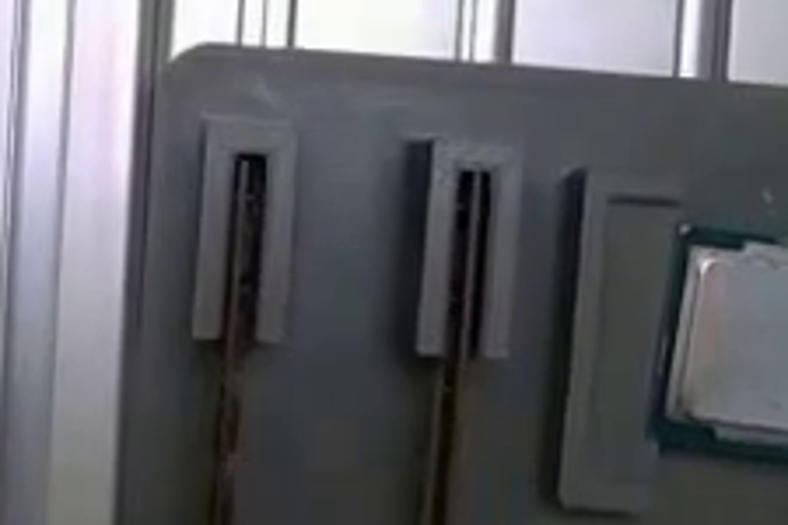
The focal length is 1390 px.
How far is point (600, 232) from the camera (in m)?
0.23
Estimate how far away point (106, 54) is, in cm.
24.6
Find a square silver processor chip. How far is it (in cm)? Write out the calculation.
Pixel: (775, 316)
Edges: (757, 441), (786, 247)
Span in pixels = sqrt((786 - 757)**2 + (441 - 247)**2) = 196 px
Actual span ~ 3.3 cm
Depth = focal length * actual span / span in pixels = 1390 * 3.3 / 196 = 23.4 cm
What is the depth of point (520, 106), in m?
0.24
